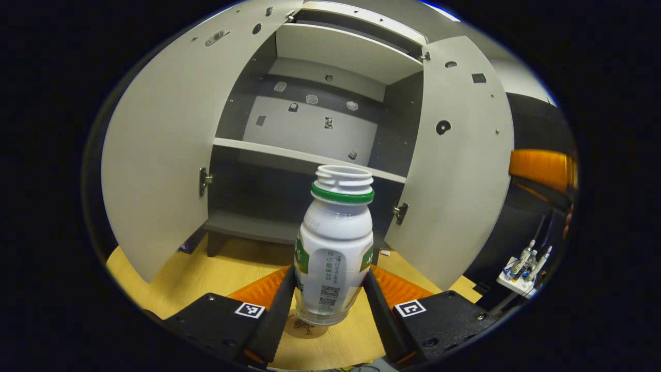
Which object has the greater depth, the shelf at 248,227 or the cabinet at 310,129?
Options: the shelf | the cabinet
the cabinet
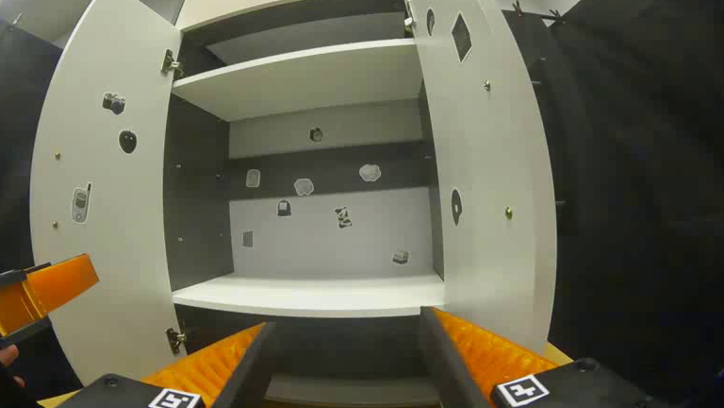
Which object has the greater depth, the open cabinet at 308,297 or the spot at 494,316?
Options: the spot at 494,316 | the open cabinet at 308,297
the open cabinet at 308,297
